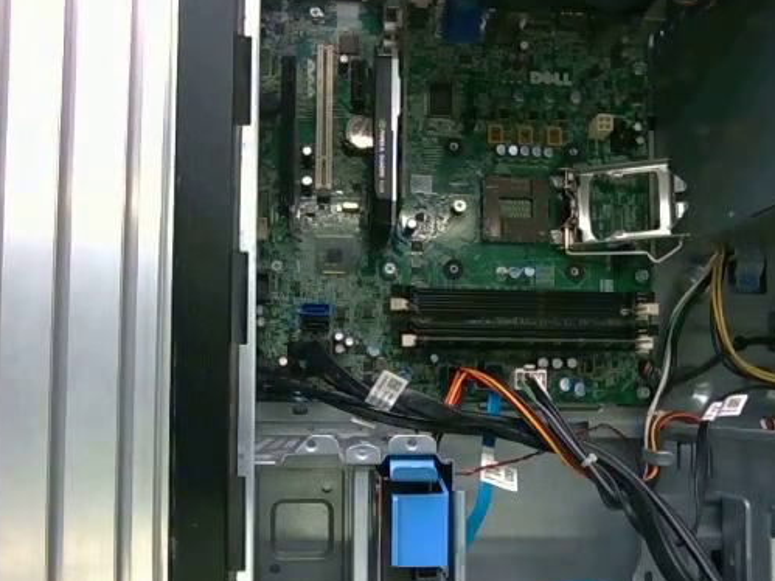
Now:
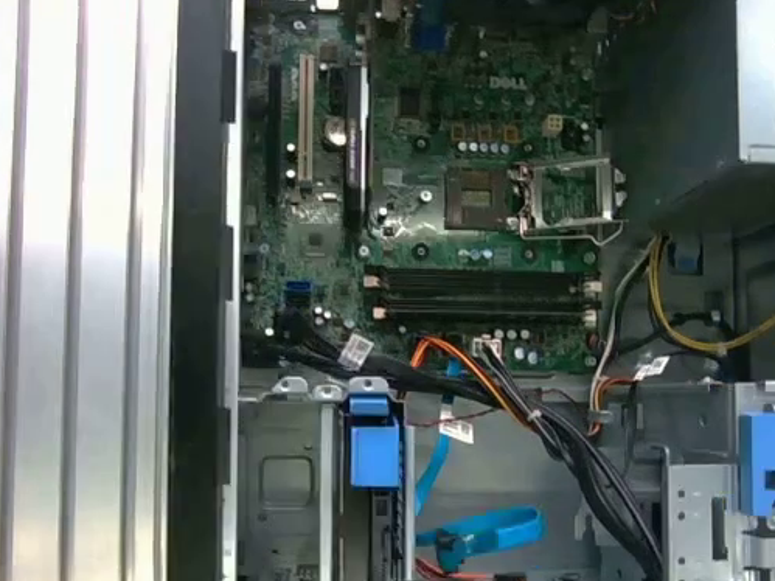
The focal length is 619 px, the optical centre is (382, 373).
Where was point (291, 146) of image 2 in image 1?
[307, 150]
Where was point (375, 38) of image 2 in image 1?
[406, 25]
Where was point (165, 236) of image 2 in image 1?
[164, 251]
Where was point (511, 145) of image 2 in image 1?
[555, 148]
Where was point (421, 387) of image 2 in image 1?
[460, 429]
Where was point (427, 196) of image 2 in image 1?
[461, 206]
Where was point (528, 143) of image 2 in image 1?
[574, 146]
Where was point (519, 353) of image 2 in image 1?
[564, 384]
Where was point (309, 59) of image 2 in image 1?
[328, 51]
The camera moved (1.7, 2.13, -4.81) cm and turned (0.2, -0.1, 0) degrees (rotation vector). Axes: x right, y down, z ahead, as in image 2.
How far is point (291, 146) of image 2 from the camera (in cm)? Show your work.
Match in image 1: (307, 150)
Lens distortion: small
With the camera's turn undone = (307, 150) rotated by (-0.2, 0.1, 0) degrees = (308, 152)
Disparity in x = 308 - 291 = 17 px
Pixels from centre = 308 - 382 = -74 px
Depth = (focal length * move right - pixels from centre * move ahead) / disparity = (619 * 1.7 - (-74) * (-4.81)) / 17 = (1052.3 - 355.94) / 17 = 696.36 / 17 = 41.0 cm
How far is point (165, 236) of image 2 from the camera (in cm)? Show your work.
Match in image 1: (164, 251)
Lens distortion: small
With the camera's turn undone = (164, 251) rotated by (-0.2, 0.1, 0) degrees = (165, 253)
Disparity in y = 253 - 236 = 17 px
Pixels from centre = 253 - 373 = -120 px
Depth = (focal length * move down - pixels from centre * move ahead) / disparity = (619 * 2.13 - (-120) * (-4.81)) / 17 = (1318.47 - 577.2) / 17 = 741.27 / 17 = 43.6 cm
